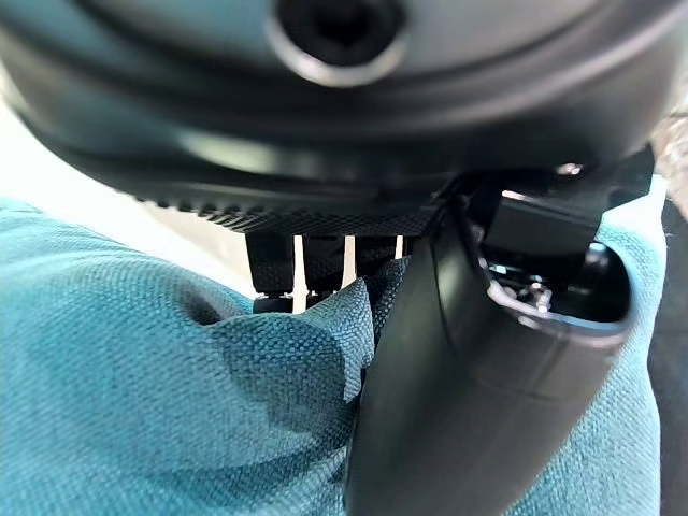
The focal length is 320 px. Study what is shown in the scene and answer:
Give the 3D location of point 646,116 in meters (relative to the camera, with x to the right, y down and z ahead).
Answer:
(0.050, -0.027, 0.056)

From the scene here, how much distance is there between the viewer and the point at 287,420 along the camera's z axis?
0.290 ft

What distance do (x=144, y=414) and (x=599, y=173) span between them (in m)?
0.125

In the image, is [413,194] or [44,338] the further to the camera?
[44,338]

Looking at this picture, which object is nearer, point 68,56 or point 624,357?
point 68,56

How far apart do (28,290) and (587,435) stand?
180 mm

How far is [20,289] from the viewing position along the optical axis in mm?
102

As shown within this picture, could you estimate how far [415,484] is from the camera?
0.294ft

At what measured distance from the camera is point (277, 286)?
0.148m

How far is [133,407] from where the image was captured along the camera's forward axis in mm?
91

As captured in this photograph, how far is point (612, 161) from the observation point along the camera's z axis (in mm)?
63

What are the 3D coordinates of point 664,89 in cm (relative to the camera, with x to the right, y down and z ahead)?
(5.0, -2.9, 5.2)

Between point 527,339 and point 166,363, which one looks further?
point 166,363

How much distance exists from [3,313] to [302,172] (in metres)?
0.107

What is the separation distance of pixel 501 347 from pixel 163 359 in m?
0.089

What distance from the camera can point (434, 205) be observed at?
75 millimetres

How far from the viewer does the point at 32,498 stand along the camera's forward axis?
0.079 meters
